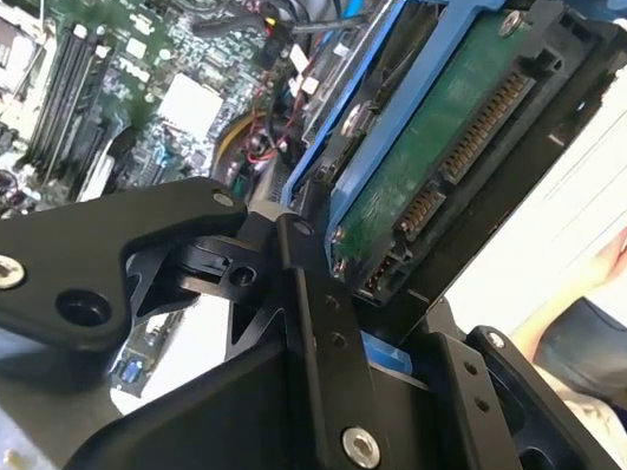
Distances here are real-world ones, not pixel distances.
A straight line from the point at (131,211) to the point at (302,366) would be 0.04 m long.
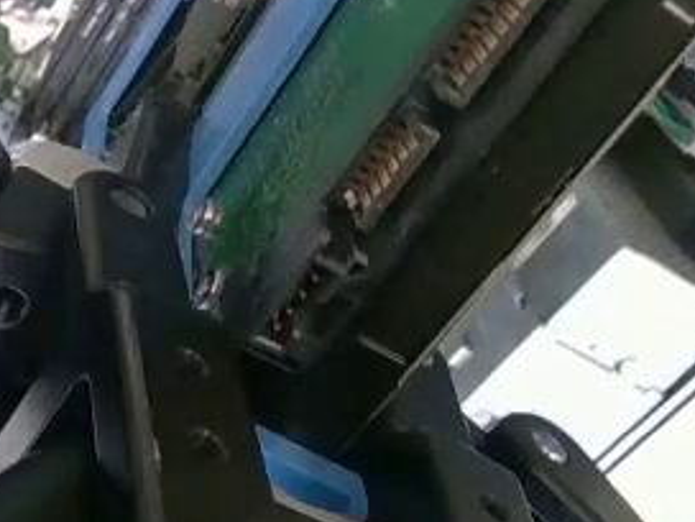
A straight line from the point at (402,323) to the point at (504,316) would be 0.32 m long.
